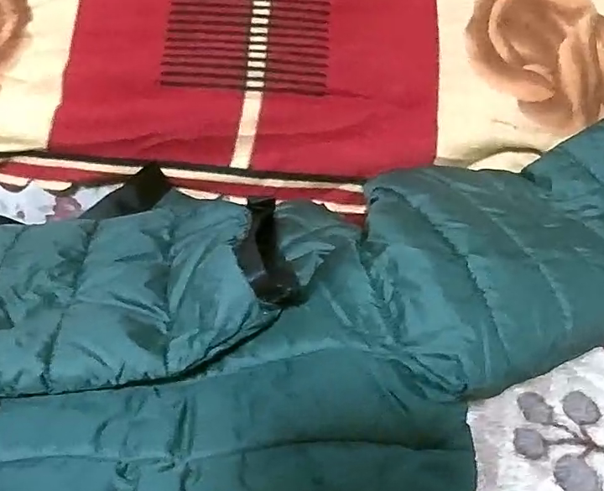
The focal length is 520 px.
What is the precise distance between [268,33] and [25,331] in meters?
0.28

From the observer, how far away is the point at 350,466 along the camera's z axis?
0.524 feet

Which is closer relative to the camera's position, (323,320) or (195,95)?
(323,320)

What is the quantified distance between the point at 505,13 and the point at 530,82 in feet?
0.20

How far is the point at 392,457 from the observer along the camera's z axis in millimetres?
165

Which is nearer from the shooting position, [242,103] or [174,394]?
[174,394]

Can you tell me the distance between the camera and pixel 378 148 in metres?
0.38

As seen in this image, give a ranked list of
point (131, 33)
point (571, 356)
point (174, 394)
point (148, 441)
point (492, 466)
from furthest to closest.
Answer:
1. point (131, 33)
2. point (571, 356)
3. point (492, 466)
4. point (174, 394)
5. point (148, 441)

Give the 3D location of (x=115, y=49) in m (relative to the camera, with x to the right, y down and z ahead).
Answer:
(-0.130, -0.156, 0.358)

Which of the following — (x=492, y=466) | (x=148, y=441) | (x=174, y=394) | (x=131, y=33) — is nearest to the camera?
(x=148, y=441)

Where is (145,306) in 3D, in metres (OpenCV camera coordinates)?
(-0.072, 0.028, 0.231)

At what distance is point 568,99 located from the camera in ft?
1.23

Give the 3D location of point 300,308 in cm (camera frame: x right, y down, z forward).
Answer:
(-0.1, 2.7, 22.5)

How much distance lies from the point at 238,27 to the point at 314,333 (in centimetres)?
26.4

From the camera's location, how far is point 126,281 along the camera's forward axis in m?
0.24

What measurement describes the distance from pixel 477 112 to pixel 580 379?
20.7cm

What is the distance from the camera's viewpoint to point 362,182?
38.1 cm

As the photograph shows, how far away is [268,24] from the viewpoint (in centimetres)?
37.2

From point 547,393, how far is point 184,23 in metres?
0.35

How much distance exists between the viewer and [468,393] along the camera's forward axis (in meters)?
0.20

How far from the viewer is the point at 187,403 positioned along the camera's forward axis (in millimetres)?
185

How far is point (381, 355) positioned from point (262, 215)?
0.10 metres

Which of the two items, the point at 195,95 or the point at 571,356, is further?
the point at 195,95
